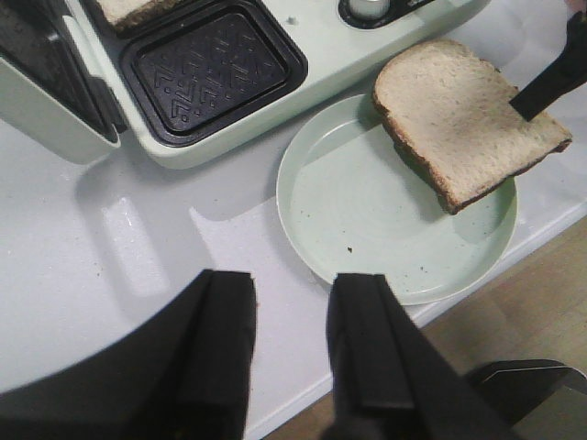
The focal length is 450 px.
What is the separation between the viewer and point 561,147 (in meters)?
0.35

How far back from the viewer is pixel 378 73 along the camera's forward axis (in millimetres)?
403

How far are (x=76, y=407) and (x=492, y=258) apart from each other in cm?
33.1

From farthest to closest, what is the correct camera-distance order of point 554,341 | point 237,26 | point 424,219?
1. point 554,341
2. point 237,26
3. point 424,219

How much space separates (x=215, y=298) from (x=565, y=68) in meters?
0.28

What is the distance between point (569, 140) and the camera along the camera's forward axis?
34.6 cm

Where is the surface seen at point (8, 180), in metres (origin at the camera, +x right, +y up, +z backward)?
(-0.255, 0.019, -0.409)

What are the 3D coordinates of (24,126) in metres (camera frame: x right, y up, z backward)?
(-0.146, 0.040, -0.247)

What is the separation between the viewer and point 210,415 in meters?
0.07

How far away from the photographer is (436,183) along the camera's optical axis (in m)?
0.35

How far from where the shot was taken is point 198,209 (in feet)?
1.26

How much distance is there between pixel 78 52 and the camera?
0.35 metres

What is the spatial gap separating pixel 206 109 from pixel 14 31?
13.5 cm

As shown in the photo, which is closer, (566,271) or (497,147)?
(497,147)

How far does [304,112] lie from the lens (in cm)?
41.5

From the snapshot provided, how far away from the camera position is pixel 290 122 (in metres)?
0.41

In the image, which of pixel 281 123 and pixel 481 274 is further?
pixel 281 123

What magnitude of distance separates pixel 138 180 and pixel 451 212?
264 millimetres

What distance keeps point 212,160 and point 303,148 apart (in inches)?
3.25

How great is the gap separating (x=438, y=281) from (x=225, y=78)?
232 mm

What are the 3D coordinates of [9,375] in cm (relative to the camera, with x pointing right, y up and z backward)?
(-21.0, -12.9, -33.7)

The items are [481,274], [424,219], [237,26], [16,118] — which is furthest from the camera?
[237,26]

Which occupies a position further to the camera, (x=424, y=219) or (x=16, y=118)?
(x=424, y=219)
